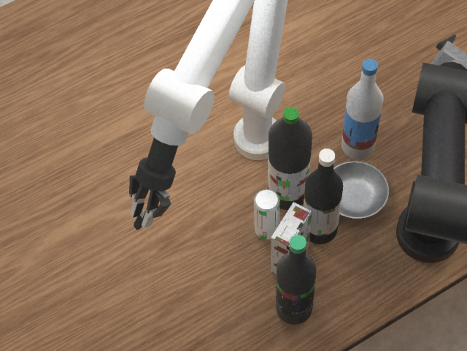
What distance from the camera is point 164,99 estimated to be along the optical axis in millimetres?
1645

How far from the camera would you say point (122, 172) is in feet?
7.201

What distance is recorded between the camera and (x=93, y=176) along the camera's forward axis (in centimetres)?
219.2

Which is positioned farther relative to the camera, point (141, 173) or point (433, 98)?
point (433, 98)

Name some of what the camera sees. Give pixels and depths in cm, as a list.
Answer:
- can (266,213): 199.3 cm
- bowl (362,189): 214.9 cm

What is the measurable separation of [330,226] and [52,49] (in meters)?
0.840

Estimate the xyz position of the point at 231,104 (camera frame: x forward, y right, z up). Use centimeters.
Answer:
(227.9, -0.4, 16.4)

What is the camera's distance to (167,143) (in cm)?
168.8

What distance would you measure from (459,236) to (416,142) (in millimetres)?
528

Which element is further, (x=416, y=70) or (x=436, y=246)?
(x=416, y=70)

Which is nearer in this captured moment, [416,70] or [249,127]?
[249,127]

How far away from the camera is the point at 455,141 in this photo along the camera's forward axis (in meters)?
1.813

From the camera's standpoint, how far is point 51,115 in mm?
2280

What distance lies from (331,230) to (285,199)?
123 millimetres

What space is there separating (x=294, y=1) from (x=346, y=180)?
527 mm

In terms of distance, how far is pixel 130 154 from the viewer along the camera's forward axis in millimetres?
2219

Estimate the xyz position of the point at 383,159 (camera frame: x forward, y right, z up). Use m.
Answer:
(2.192, 0.337, 0.037)

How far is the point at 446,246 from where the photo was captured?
2040 mm
